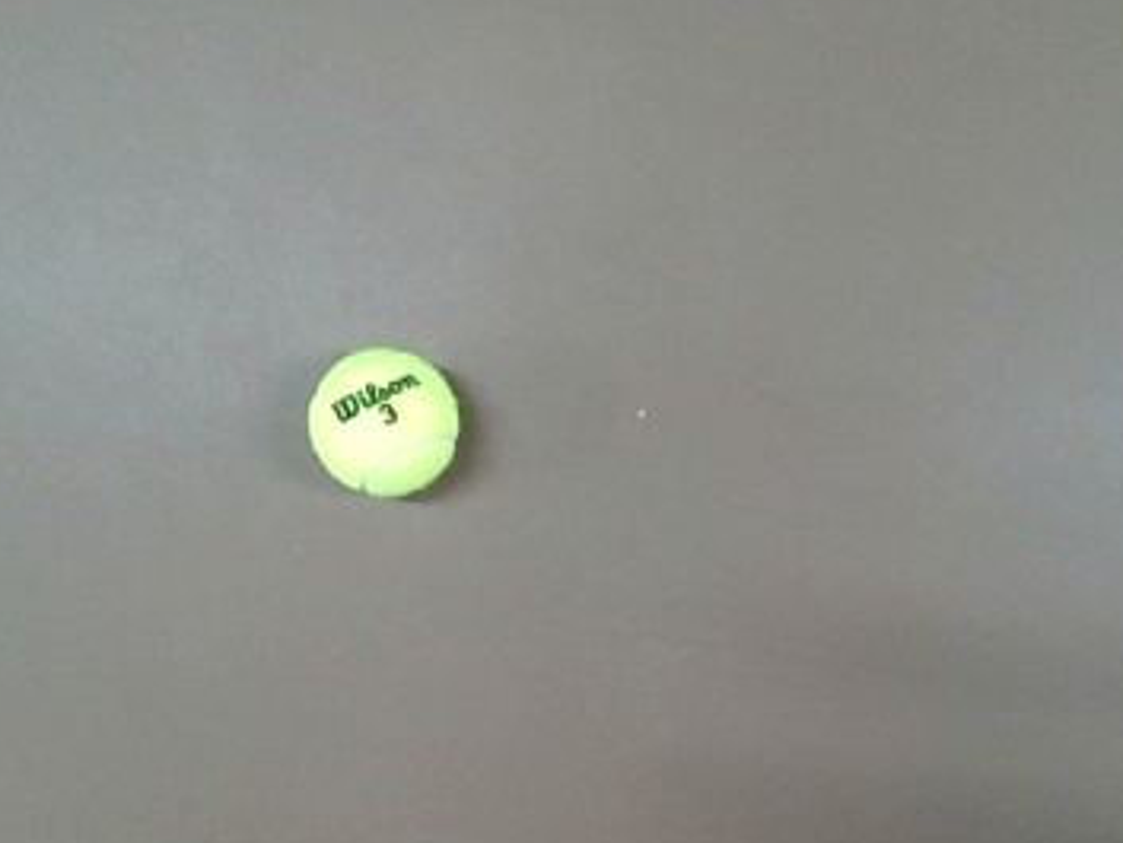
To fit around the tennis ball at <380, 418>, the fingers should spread 0.067 m.
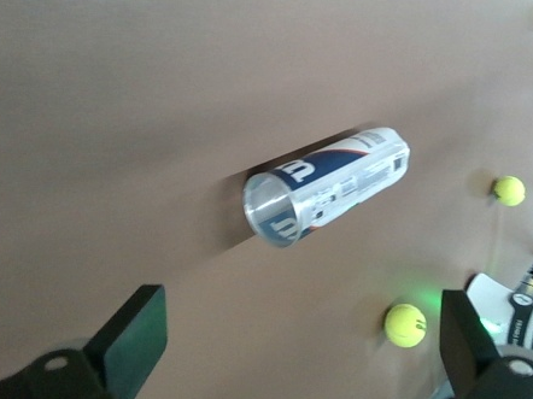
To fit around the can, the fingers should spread 0.070 m.
